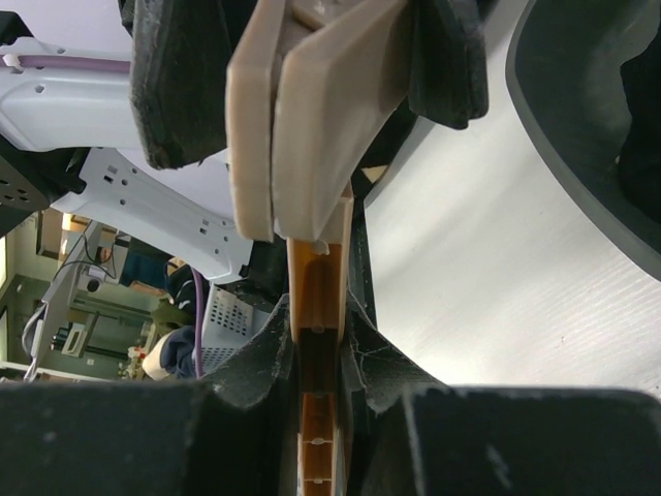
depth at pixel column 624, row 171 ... 22.4 cm
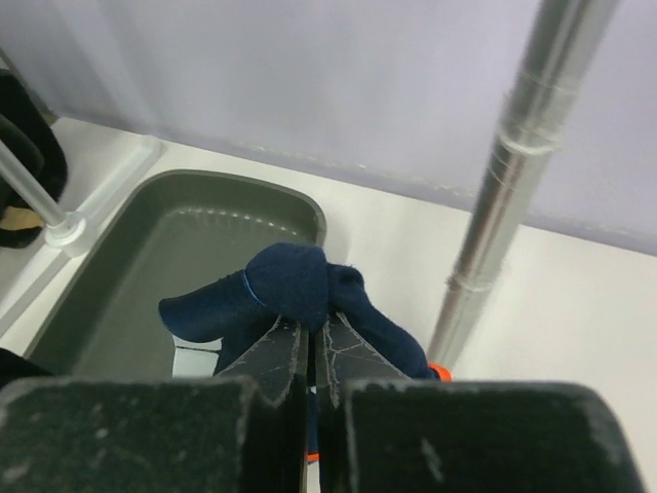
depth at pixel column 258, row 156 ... 64.9 cm
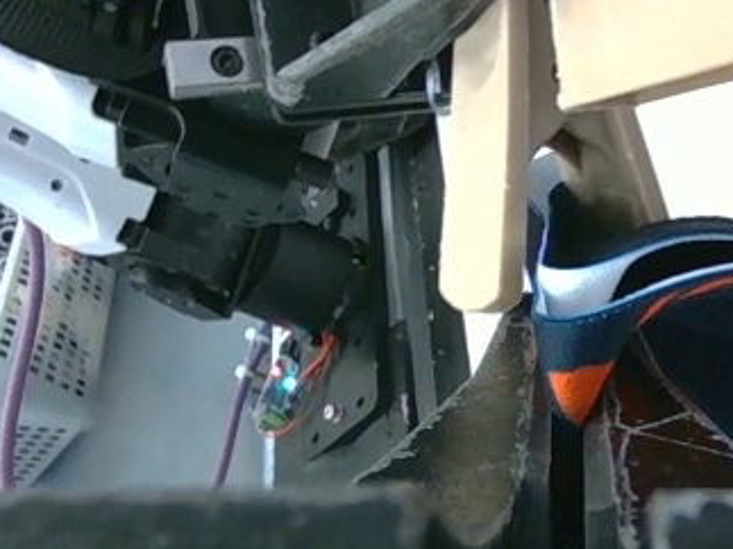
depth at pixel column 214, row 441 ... 67.6 cm
